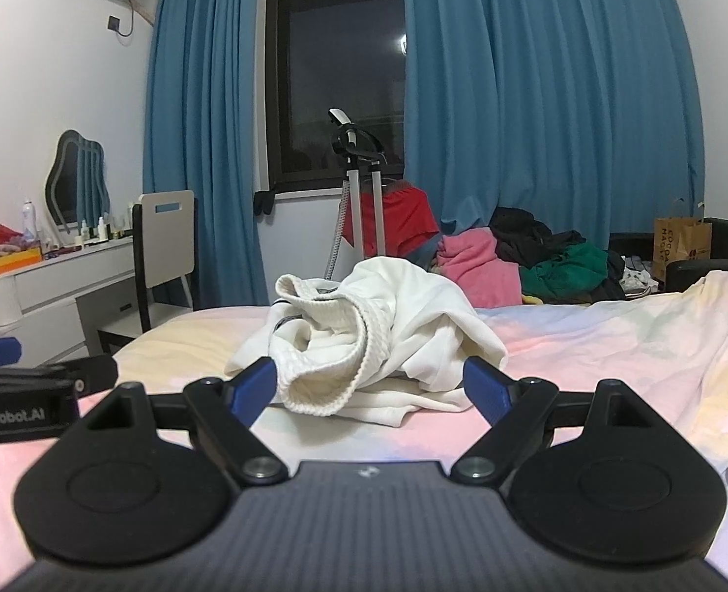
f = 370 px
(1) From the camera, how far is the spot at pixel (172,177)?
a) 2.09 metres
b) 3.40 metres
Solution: a) 2.09 metres
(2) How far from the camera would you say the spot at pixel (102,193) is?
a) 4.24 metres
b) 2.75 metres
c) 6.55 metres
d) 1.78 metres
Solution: d) 1.78 metres
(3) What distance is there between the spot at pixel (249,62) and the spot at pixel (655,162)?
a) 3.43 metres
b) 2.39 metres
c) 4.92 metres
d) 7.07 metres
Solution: b) 2.39 metres
